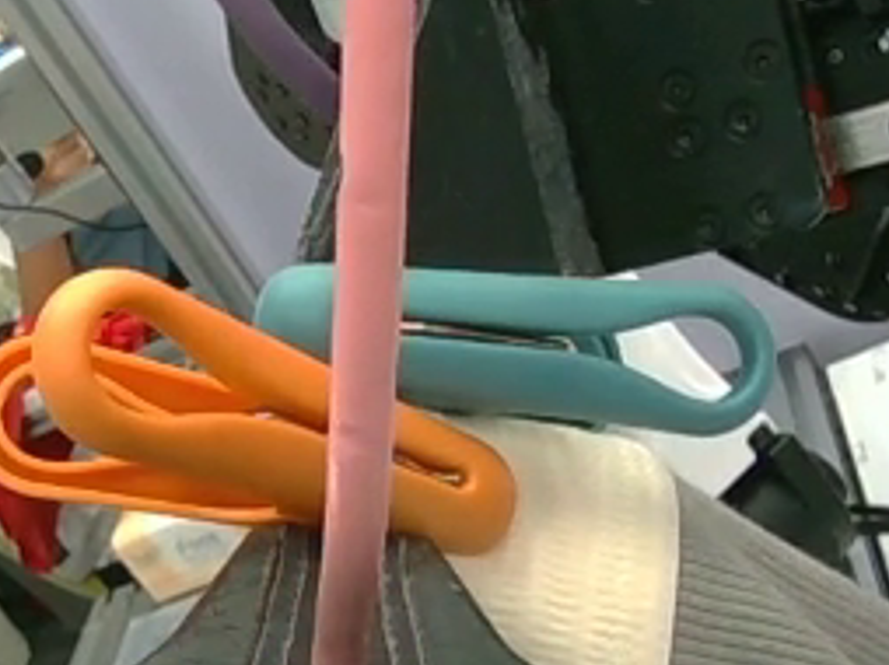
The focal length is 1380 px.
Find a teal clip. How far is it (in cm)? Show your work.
Pixel: (498, 344)
Opposite edges: (583, 422), (592, 282)
Span in pixels = sqrt((592 - 583)^2 + (422 - 282)^2) = 140 px
Physical span: about 1.7 cm
Depth = focal length * physical span / span in pixels = 1380 * 1.7 / 140 = 16.8 cm
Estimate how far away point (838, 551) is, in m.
0.570
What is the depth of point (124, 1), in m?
0.797
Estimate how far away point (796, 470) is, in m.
0.561
